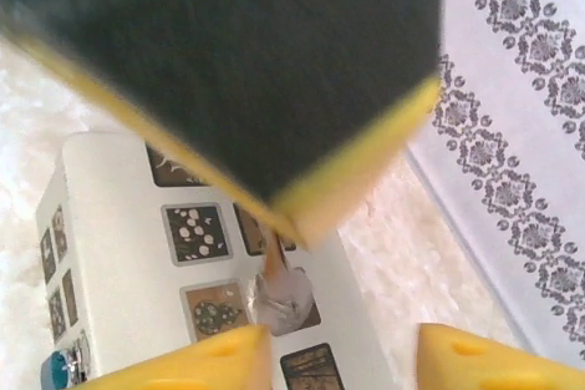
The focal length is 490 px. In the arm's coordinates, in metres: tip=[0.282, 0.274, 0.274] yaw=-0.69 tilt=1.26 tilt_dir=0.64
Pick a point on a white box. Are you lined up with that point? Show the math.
White box: at (117, 283)
Spot straight below the gripper: below the image
Gap right in the image ≈ -0.013 m
Gap up in the image ≈ 0.086 m
Image right, in the arm's axes = (cos(yaw), sin(yaw)) = (cos(-0.69), sin(-0.69)) = (0.771, -0.637)
Image up, in the arm's axes = (-sin(yaw), cos(yaw)) = (0.637, 0.771)
Move = gap right * image right + gap up * image up = -0.013 * (0.771, -0.637) + 0.086 * (0.637, 0.771) = (0.045, 0.075) m
New position = tip + move = (0.282, 0.274) + (0.045, 0.075) = (0.327, 0.349) m
Distance to move = sqrt(0.045^2 + 0.075^2) = 0.087 m
Lined up (within 0.02 m)? 0.087 >= 0.02, so no
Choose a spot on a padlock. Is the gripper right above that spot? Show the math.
Padlock: at (57, 368)
Spot straight below the gripper: below the image
Gap right in the image ≈ -0.020 m
Gap up in the image ≈ 0.055 m
Image right, in the arm's axes = (cos(yaw), sin(yaw)) = (cos(-0.69), sin(-0.69)) = (0.771, -0.637)
Image up, in the arm's axes = (-sin(yaw), cos(yaw)) = (0.637, 0.771)
Move = gap right * image right + gap up * image up = -0.020 * (0.771, -0.637) + 0.055 * (0.637, 0.771) = (0.020, 0.055) m
New position = tip + move = (0.282, 0.274) + (0.020, 0.055) = (0.302, 0.329) m
Distance to move = sqrt(0.020^2 + 0.055^2) = 0.059 m
Lined up (within 0.02 m)? 0.059 >= 0.02, so no
